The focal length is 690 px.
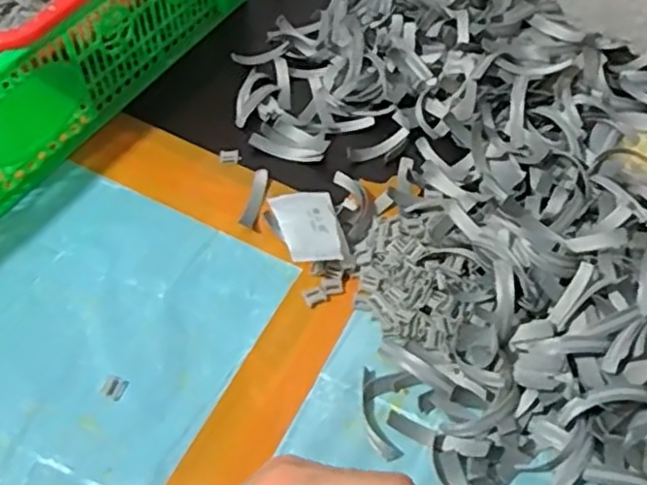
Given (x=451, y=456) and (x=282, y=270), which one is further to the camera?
(x=282, y=270)

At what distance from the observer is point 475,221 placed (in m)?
0.440

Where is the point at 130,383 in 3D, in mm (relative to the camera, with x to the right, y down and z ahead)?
(-110, 81, 392)

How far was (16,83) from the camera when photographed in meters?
0.443

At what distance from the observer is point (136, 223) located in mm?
461

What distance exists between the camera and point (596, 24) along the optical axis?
22.08 inches

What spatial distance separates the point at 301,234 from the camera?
16.58 inches

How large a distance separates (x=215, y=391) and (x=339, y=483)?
0.462 ft

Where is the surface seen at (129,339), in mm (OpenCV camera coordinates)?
(-116, 58, 411)

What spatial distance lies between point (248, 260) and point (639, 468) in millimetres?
253

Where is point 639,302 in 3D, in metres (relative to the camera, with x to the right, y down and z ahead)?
(0.180, 0.034, 0.390)

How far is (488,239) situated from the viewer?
0.420m

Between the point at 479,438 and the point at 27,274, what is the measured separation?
11.51 inches

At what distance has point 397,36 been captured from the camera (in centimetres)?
55.4

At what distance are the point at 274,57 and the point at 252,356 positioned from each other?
0.267 meters

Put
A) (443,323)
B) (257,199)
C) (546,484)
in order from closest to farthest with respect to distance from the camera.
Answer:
1. (546,484)
2. (443,323)
3. (257,199)

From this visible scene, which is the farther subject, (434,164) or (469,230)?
(434,164)

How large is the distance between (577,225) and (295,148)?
7.84 inches

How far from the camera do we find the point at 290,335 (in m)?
0.408

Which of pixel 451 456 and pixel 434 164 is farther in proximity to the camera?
pixel 434 164

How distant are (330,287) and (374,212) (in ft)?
0.208

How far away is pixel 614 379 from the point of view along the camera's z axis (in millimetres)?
368

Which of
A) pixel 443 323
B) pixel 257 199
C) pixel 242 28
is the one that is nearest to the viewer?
pixel 443 323
